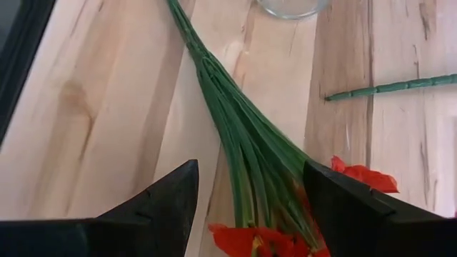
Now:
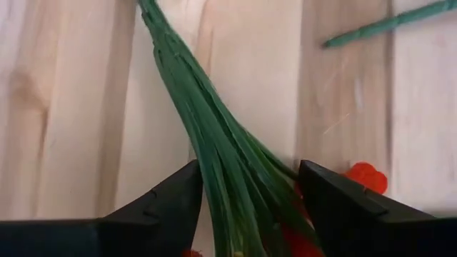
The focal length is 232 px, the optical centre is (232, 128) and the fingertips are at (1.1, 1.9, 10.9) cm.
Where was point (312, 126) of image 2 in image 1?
[314, 155]
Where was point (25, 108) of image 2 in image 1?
[74, 112]
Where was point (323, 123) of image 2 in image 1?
[322, 154]
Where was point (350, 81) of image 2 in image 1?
[342, 126]
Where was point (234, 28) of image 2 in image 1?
[261, 76]
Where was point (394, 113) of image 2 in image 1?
[371, 154]
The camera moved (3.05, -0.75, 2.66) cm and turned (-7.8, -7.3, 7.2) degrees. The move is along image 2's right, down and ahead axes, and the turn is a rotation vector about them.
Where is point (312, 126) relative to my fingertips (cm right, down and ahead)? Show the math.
Match in image 1: (314, 155)
Lens distortion: small
Corrected for the turn = (314, 155) rotated by (7.8, 7.3, -7.2) degrees = (350, 111)
Parallax in x = 350 - 312 = 38 px
Pixels from centre = 350 - 232 = 118 px
Depth = (focal length * move right - pixels from centre * move ahead) / parallax = (232 * 3.05 - 118 * 2.66) / 38 = (707.6 - 313.88) / 38 = 393.72 / 38 = 10.4 cm
Right of the camera = (x - centre x) * depth / focal length = (312 - 232) * 10.4 / 232 = 3.6 cm
Down from the camera = (y - centre y) * depth / focal length = (126 - 128) * 10.4 / 232 = -0.1 cm
Offset = (right, down, depth) - fingertips = (3.6, -0.1, 10.4) - (1.1, 1.9, 10.9) = (2.5, -2.0, -0.5) cm
Would the fingertips close on that exact spot? no
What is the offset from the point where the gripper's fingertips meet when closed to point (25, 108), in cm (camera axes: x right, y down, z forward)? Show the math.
Match in image 1: (74, 112)
Lens distortion: small
Corrected for the turn = (74, 112) rotated by (7.8, 7.3, -7.2) degrees = (110, 99)
Parallax in x = 110 - 25 = 85 px
Pixels from centre = 110 - 232 = -122 px
Depth = (focal length * move right - pixels from centre * move ahead) / parallax = (232 * 3.05 - (-122) * 2.66) / 85 = (707.6 - (-324.52)) / 85 = 1032.12 / 85 = 12.1 cm
Right of the camera: about -11.0 cm
Down from the camera: about -1.0 cm
Offset = (right, down, depth) - fingertips = (-11.0, -1.0, 12.1) - (1.1, 1.9, 10.9) = (-12.1, -2.9, 1.2) cm
Would the fingertips close on that exact spot? no
